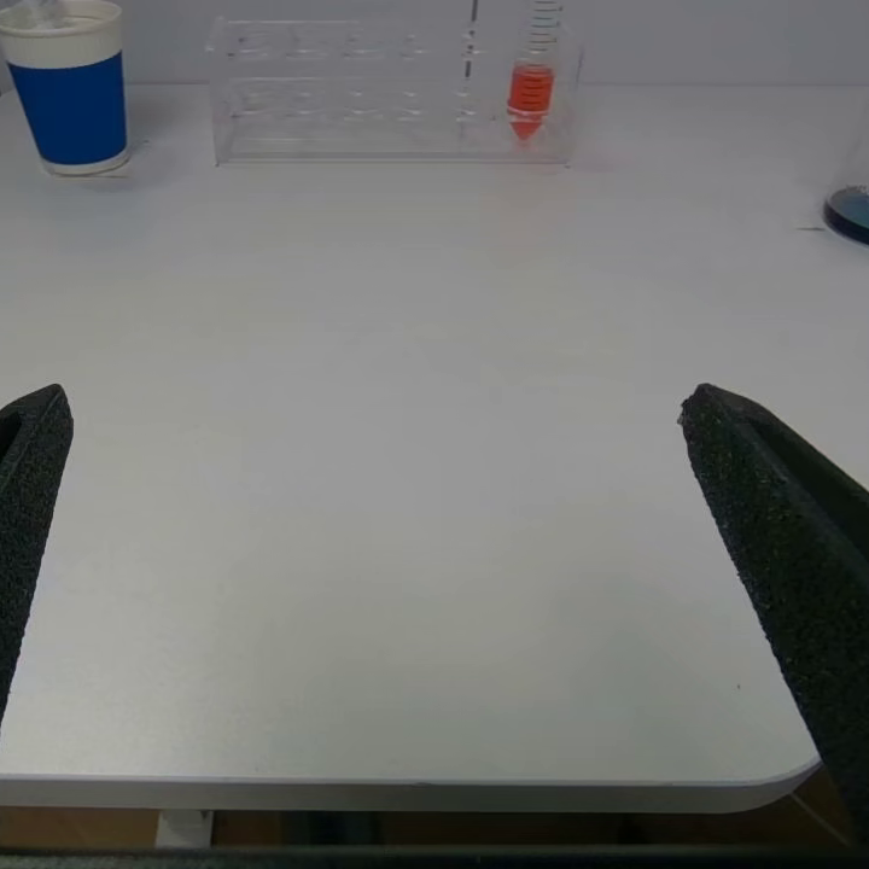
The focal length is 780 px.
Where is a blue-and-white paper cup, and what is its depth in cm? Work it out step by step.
Location: (60, 38)
Edges: (17, 90), (123, 84)
Span in pixels = sqrt((123 - 17)^2 + (90 - 84)^2) = 106 px
Physical span ≈ 6.6 cm
Distance from the camera = focal length * physical span / span in pixels = 780 * 6.6 / 106 = 48.6 cm
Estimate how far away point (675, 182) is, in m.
0.502
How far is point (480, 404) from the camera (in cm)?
33.1
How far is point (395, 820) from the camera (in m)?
0.218
